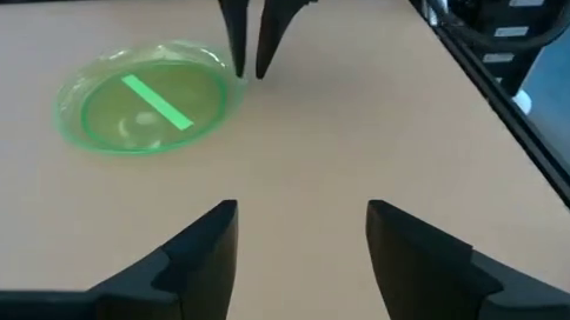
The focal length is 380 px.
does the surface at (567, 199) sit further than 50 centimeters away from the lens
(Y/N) N
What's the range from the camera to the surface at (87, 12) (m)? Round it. I'd estimate 0.44 meters.
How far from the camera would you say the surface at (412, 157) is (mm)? It's 286 millimeters away.
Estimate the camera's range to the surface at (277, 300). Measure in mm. Looks like 210 millimeters.
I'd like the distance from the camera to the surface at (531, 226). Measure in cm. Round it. The camera is 25 centimeters from the surface at (531, 226).
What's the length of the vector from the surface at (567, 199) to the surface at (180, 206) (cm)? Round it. Looks like 26 centimeters.
